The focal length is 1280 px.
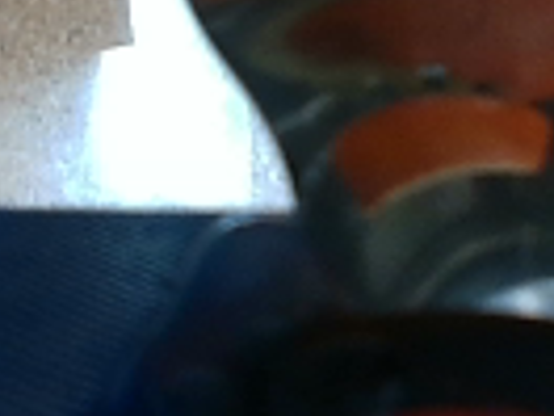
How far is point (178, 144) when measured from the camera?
0.804ft

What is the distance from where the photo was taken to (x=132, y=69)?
24.0 centimetres

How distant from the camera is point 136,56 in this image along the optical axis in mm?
240

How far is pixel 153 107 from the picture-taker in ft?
0.796

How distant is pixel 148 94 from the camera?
0.793 feet

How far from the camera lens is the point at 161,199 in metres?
0.247

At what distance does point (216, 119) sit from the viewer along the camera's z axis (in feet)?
0.808

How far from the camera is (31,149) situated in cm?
23.8

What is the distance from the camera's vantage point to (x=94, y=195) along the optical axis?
0.798ft
